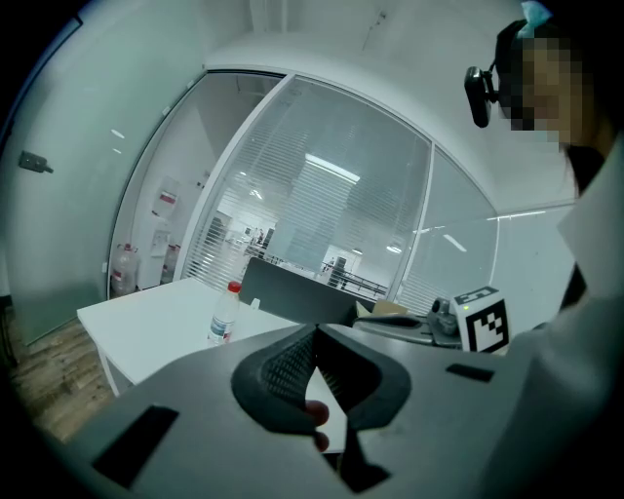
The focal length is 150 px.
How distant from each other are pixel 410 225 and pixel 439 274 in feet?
1.428

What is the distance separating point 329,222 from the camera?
2.664 feet

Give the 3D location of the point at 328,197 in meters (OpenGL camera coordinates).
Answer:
(0.080, 0.306, -0.805)

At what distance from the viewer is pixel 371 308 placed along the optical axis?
768 mm

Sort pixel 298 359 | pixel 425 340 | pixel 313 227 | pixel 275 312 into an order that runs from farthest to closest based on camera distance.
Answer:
pixel 313 227, pixel 275 312, pixel 425 340, pixel 298 359

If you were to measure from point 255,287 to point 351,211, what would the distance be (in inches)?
26.26

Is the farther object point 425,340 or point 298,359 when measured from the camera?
point 425,340

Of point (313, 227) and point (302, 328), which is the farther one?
point (313, 227)

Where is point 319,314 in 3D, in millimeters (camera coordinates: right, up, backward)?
(28, -338, -748)

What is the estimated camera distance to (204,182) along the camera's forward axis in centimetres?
185.6

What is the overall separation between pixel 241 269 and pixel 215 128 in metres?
2.280

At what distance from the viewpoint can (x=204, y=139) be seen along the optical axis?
144.8 centimetres

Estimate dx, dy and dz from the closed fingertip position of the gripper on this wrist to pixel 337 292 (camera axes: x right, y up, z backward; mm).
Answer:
(118, -169, -648)

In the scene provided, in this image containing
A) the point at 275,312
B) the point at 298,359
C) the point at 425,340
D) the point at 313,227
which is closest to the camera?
the point at 298,359

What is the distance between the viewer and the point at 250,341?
0.235 feet

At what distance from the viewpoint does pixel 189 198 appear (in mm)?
1680

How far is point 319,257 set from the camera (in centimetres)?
81.4

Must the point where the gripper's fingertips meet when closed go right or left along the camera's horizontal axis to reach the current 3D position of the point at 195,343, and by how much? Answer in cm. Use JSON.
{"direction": "left", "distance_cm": 35.2}

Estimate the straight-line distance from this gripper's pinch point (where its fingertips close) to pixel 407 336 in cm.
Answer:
10.9

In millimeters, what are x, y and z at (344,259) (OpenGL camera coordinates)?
(175, -49, -828)

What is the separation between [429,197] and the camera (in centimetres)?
86.9

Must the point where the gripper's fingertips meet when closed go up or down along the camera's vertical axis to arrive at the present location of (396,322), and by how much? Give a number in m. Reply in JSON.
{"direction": "down", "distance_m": 0.051}

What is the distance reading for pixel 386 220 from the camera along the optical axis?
843 mm

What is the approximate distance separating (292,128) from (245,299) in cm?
104.8

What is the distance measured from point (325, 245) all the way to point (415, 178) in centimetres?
82.3

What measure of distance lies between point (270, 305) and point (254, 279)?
0.158 metres

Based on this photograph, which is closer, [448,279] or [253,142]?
[253,142]
